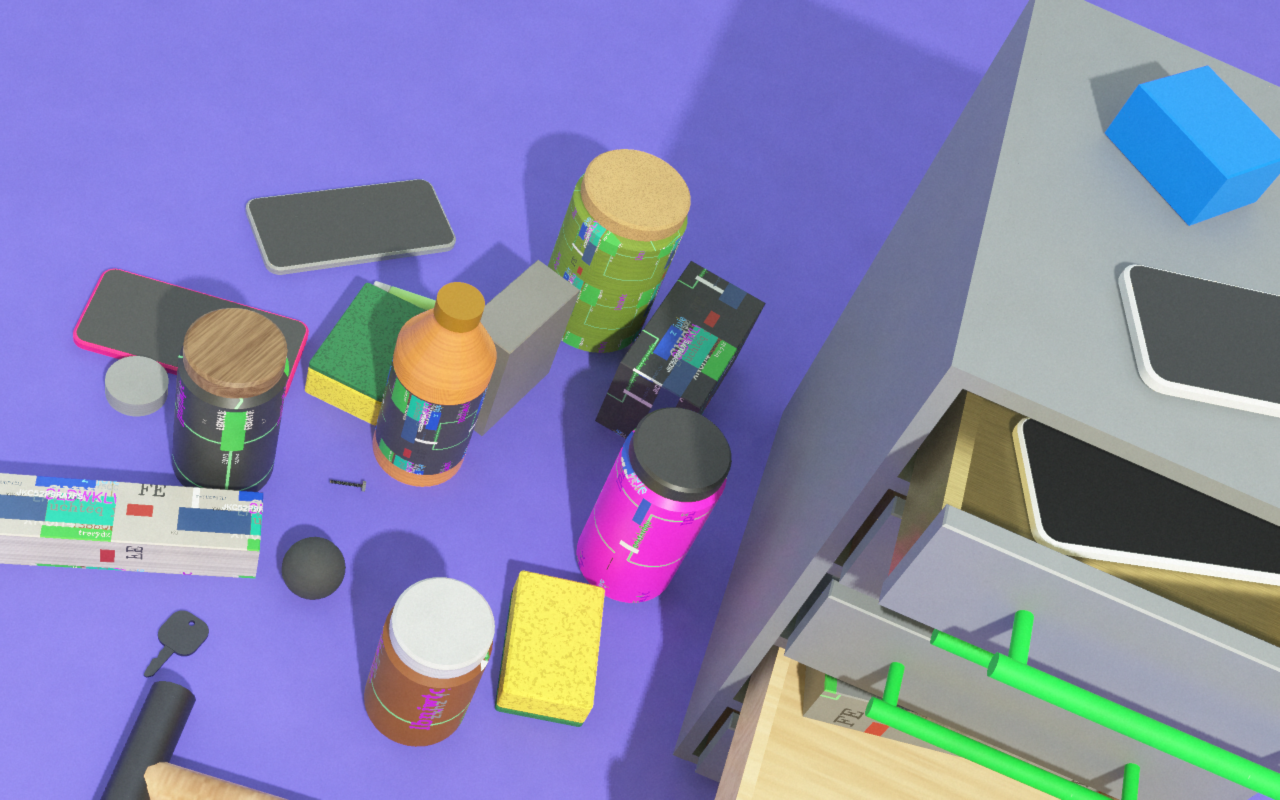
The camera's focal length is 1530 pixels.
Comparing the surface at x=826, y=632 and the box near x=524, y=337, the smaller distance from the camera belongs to the surface at x=826, y=632.
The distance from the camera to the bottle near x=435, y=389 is 961 mm.
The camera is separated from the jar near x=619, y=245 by 1061 mm.
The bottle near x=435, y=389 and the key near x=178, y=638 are 218 mm apart.
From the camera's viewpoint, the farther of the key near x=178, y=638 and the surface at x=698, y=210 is the surface at x=698, y=210.
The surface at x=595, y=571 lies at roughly 1021 mm from the camera.
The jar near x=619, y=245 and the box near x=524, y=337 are 99 mm apart.
